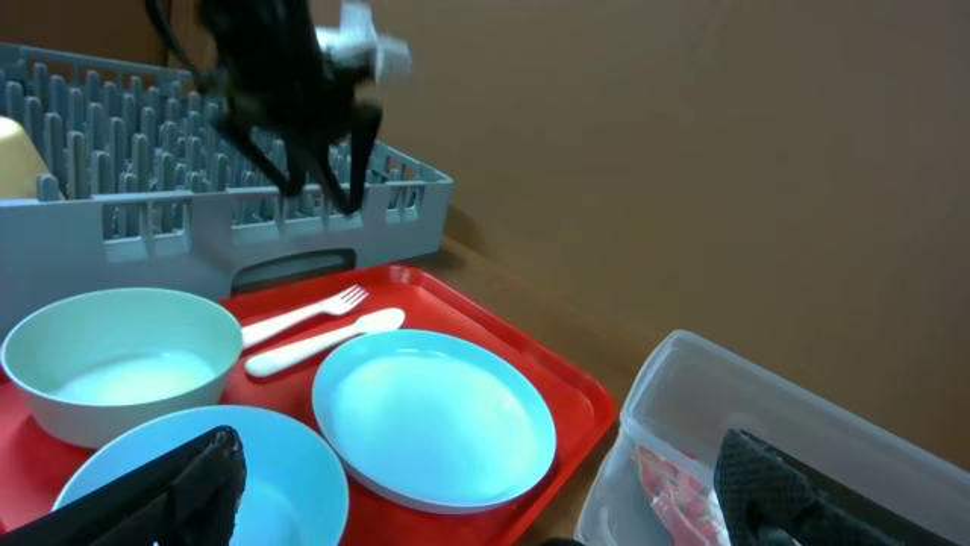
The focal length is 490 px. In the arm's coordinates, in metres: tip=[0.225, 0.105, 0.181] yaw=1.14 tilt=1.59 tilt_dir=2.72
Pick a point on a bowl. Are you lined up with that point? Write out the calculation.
Bowl: pixel (118, 357)
Where the gripper would land if lowered vertically: below the image
Offset right in the image ≈ -0.202 m
Offset up in the image ≈ 0.208 m
Image right, in the arm's axes = (cos(yaw), sin(yaw)) = (cos(1.14), sin(1.14)) = (0.418, 0.909)
Image up, in the arm's axes = (-sin(yaw), cos(yaw)) = (-0.909, 0.418)
Move = offset right × image right + offset up × image up = -0.202 × (0.418, 0.909) + 0.208 × (-0.909, 0.418) = (-0.274, -0.097) m
Goal = tip + move = (0.225, 0.105) + (-0.274, -0.097) = (-0.049, 0.008) m
Distance to move = √((-0.274)² + (-0.097)²) = 0.291 m
Lined up (within 0.02 m)? 0.291 ≥ 0.02, so no
